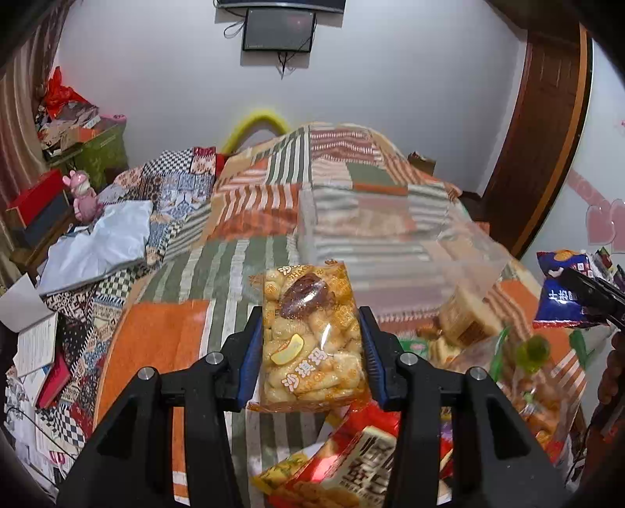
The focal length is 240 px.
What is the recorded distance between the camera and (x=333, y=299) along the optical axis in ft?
0.365

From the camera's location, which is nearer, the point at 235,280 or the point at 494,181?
the point at 235,280

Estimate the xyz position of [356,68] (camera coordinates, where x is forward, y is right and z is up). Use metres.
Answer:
(1.180, 0.275, 1.165)

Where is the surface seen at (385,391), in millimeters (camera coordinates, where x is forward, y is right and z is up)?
(65, 23, -44)

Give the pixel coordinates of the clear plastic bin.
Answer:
[449,250]

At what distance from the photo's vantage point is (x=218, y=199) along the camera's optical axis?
1.575 ft

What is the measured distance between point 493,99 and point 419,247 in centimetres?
217.2

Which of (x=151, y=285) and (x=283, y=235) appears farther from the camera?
(x=283, y=235)

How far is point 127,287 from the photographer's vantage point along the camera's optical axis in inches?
16.63

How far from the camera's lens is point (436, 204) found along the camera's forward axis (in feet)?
1.513

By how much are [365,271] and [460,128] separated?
2.015 m

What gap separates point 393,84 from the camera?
4.175ft

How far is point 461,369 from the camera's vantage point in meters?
0.125

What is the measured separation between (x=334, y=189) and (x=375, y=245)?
137 mm

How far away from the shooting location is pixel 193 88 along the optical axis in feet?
3.557

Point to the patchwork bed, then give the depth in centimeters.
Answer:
(234, 219), 39.3 centimeters

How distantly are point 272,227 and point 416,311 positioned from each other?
9.84 inches

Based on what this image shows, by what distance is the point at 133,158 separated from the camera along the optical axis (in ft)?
4.123

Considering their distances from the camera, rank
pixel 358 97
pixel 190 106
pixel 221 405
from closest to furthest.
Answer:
1. pixel 221 405
2. pixel 190 106
3. pixel 358 97
